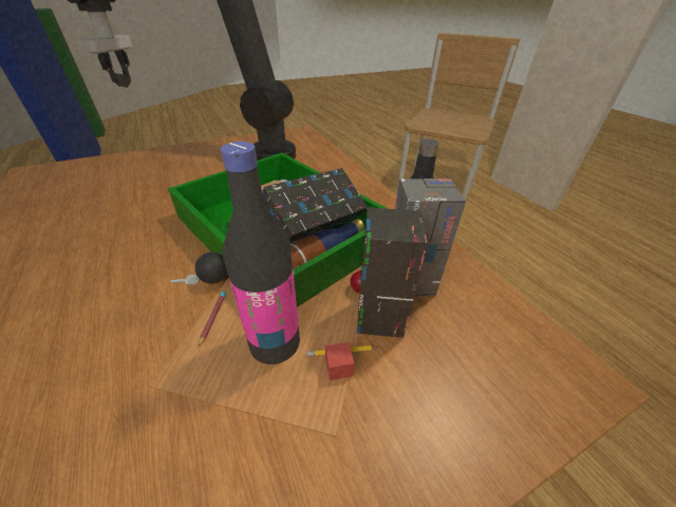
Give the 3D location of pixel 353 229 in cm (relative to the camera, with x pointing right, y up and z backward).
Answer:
(3.1, 4.8, -63.4)

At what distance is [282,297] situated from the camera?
37.7 centimetres

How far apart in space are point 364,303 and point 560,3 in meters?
2.080

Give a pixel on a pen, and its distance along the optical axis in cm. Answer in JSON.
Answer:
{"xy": [211, 318], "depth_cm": 50.1}

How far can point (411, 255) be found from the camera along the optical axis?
1.255ft

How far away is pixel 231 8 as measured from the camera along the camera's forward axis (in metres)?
0.748

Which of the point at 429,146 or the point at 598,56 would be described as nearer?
the point at 429,146

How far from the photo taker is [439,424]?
1.295 feet

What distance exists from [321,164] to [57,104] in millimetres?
1930

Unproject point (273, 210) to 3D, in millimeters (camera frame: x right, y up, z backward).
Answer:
(-110, 72, -534)

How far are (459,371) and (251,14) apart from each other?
35.54 inches

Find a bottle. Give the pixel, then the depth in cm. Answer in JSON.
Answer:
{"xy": [259, 262], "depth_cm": 33.1}

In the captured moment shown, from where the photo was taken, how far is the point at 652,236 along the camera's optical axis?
176.3 centimetres

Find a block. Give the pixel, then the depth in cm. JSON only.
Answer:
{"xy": [339, 360], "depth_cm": 42.1}

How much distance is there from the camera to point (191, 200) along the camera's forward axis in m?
0.723

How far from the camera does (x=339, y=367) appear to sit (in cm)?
41.7

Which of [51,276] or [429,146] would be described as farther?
[51,276]

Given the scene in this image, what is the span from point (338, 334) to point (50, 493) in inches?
14.47

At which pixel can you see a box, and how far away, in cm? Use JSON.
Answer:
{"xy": [390, 269], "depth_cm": 40.1}

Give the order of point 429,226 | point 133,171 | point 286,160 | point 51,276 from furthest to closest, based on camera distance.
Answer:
point 133,171 → point 286,160 → point 51,276 → point 429,226

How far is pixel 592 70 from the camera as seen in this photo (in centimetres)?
156.2
